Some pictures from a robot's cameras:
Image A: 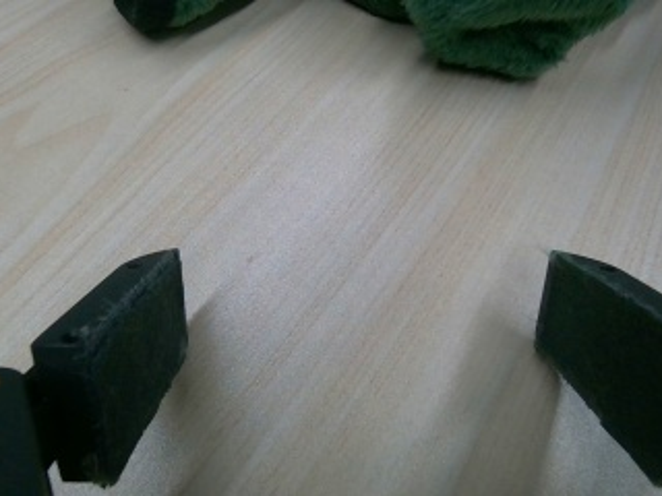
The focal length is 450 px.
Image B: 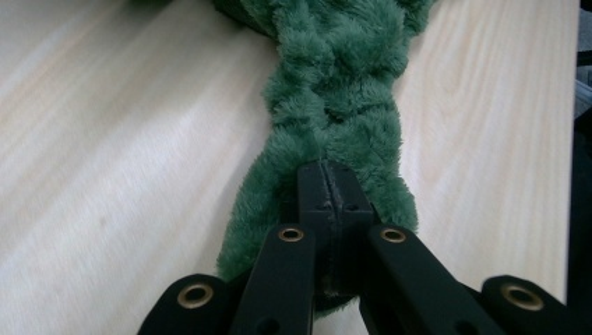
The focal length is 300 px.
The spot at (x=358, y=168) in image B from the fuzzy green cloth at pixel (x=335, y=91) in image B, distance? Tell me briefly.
Close to 0.029 m.

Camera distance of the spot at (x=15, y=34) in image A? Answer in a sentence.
I'd say 0.151 m.

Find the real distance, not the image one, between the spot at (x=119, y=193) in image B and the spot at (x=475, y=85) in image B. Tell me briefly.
~0.170 m

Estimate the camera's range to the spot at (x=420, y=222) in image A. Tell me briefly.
Estimated at 0.119 m.

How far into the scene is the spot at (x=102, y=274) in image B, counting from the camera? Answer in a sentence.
The depth is 0.094 m.

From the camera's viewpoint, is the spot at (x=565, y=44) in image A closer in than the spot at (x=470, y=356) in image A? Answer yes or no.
No

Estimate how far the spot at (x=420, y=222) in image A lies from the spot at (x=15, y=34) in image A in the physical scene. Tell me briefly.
Approximately 0.151 m.

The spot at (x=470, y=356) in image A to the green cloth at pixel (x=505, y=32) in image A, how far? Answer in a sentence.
The distance is about 0.097 m.

